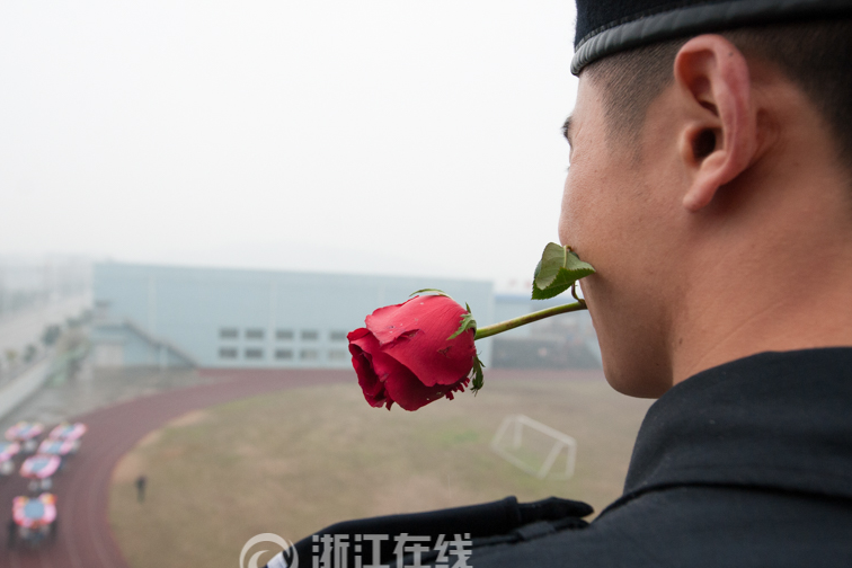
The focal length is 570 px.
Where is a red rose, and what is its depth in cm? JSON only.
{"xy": [413, 353], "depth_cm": 22.5}
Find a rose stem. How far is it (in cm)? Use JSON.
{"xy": [527, 319], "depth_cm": 22.9}
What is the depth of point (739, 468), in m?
0.203
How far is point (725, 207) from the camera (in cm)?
21.3
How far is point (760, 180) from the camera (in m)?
0.211
